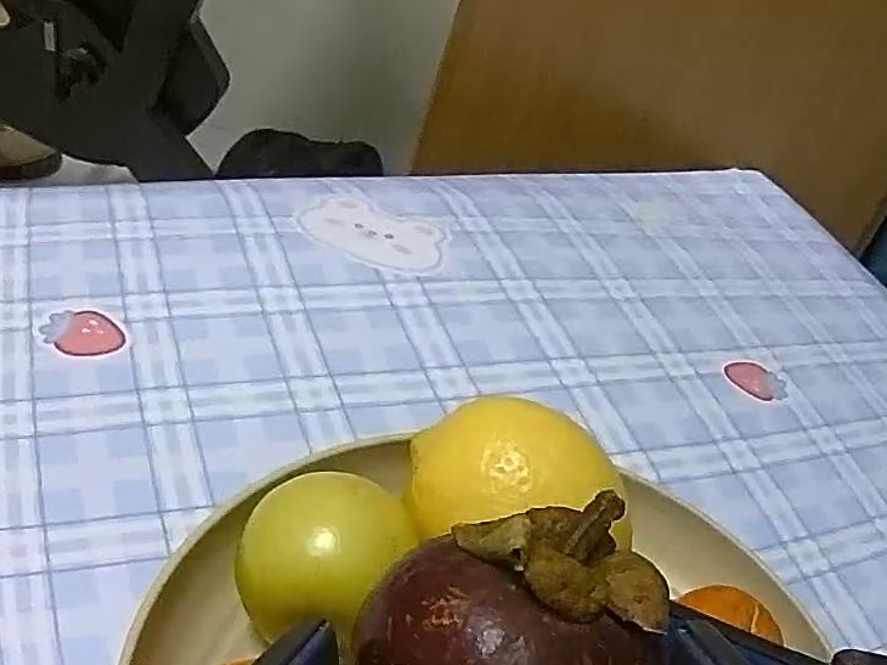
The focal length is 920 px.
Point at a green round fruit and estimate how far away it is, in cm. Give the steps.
Position in the image: (318, 542)
Edges: (258, 634), (367, 479)
Apparent span = √((367 − 258)² + (634 − 479)²) = 189 px
Actual span ≈ 3.8 cm
Distance = focal length × actual span ÷ apparent span = 920 × 3.8 ÷ 189 = 18.5 cm
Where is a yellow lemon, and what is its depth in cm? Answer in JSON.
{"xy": [487, 460], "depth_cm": 18.1}
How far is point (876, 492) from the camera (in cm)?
31.1
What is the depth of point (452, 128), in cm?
56.6
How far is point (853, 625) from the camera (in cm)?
25.8
